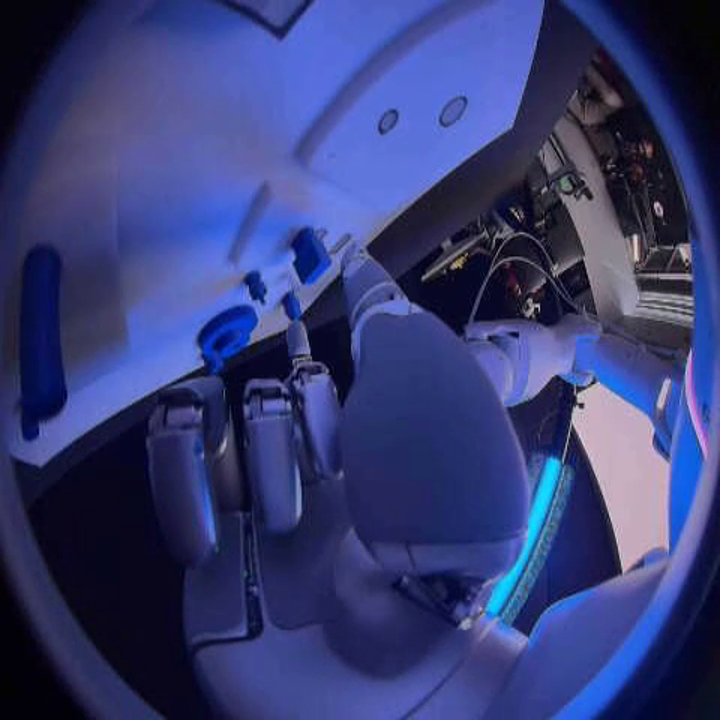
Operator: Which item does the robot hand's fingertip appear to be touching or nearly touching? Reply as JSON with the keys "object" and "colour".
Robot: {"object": "small peg-like piece", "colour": "blue"}
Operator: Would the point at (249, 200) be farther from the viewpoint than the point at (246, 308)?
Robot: no
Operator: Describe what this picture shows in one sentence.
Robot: A fisheye view from a robot's wrist shows its jointed hand at the edge of a pale surface with several blue objects on it, under bluish light.
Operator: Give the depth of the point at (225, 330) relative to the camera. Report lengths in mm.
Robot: 158
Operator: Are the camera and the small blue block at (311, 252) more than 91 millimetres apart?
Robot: yes
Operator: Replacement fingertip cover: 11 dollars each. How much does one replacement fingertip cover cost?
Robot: 11 dollars
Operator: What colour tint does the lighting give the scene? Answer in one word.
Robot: Blue
